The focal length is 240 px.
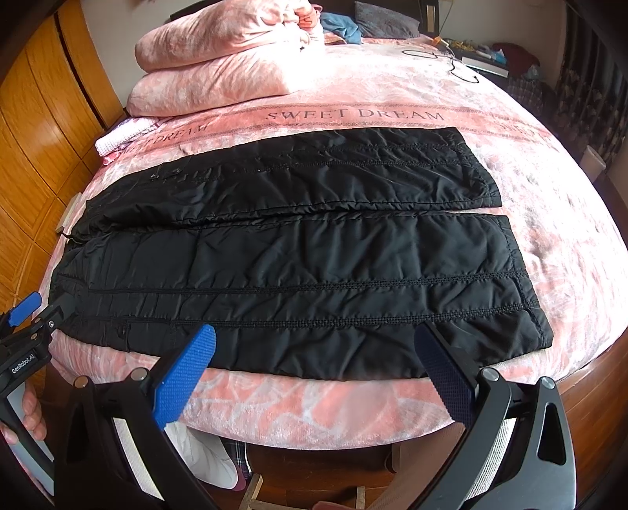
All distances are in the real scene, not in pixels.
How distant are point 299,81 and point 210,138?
318mm

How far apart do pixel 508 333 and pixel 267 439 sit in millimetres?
275

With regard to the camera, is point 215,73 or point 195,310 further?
point 215,73

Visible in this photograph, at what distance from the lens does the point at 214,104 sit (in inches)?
22.10

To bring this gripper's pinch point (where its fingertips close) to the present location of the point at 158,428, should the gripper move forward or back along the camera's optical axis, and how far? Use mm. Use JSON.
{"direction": "back", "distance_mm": 87}

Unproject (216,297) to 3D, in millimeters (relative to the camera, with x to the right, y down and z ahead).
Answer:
(-119, 48, 269)

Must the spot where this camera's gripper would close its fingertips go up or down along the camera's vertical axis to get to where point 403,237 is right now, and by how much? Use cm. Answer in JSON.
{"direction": "up", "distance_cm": 6.0}

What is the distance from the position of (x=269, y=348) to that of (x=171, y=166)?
43.2 centimetres

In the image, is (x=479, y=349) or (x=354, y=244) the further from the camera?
(x=354, y=244)

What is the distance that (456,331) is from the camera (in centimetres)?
20.6

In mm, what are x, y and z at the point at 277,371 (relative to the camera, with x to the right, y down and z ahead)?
(-38, 113, 218)

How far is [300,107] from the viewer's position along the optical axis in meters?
0.502

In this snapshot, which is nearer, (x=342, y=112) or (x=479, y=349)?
(x=479, y=349)

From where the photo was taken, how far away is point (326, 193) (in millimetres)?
311

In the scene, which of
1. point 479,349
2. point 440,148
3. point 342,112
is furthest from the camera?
point 342,112

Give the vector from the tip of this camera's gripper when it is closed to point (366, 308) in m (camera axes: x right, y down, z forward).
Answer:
(0.051, 0.015, 0.110)

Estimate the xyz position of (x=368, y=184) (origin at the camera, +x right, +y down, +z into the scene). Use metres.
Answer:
(0.073, -0.101, 0.318)

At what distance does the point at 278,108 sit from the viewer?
0.511 metres

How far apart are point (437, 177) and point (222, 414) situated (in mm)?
421

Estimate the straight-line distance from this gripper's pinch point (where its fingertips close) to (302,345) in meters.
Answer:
0.113

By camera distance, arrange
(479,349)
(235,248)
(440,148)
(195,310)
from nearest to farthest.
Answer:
(479,349) → (195,310) → (235,248) → (440,148)

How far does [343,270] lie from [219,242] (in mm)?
167

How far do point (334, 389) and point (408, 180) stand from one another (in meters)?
0.291

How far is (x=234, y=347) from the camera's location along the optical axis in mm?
236

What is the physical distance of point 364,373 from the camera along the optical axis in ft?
0.678

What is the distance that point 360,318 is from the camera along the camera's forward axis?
23.4 centimetres

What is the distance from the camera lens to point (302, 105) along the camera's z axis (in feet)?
1.673
